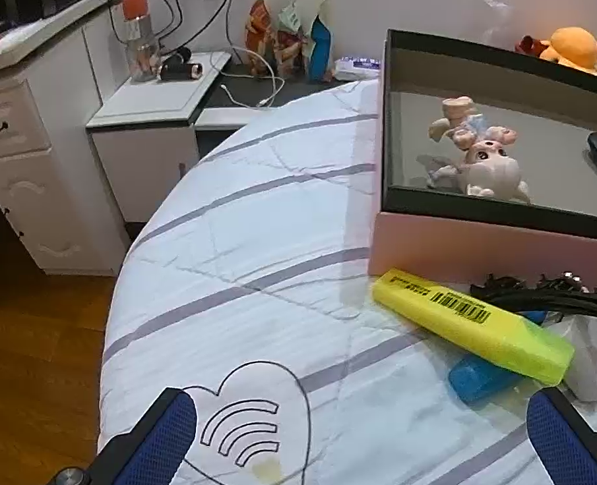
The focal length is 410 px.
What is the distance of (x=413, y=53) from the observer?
340mm

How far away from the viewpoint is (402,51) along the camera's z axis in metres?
0.34

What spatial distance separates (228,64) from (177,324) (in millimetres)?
1109

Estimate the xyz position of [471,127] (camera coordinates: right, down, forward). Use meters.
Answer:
(0.107, -0.076, 0.235)

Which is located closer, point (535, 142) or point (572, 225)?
point (572, 225)

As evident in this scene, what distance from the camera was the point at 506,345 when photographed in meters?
0.15

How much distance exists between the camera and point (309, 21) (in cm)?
98.2

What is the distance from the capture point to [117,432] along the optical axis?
0.16m

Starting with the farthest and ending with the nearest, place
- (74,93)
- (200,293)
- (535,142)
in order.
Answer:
(74,93) → (535,142) → (200,293)

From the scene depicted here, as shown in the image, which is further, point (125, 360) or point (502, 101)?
point (502, 101)

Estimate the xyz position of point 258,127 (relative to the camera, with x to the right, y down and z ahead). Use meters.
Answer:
(-0.034, -0.093, 0.321)

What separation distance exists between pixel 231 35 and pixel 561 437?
125.3 cm

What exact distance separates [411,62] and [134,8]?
2.900 feet

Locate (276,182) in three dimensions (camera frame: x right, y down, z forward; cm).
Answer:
(-1.5, -4.0, 26.8)

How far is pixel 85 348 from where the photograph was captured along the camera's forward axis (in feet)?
3.25

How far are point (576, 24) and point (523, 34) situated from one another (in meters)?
0.18

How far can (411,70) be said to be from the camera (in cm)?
35.0

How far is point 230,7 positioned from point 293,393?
1.16m

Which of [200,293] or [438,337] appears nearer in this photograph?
[438,337]

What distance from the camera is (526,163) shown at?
0.931 ft

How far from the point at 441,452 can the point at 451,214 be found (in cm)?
11.0

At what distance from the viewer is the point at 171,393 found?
4.01 inches

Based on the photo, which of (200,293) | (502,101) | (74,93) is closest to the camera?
(200,293)
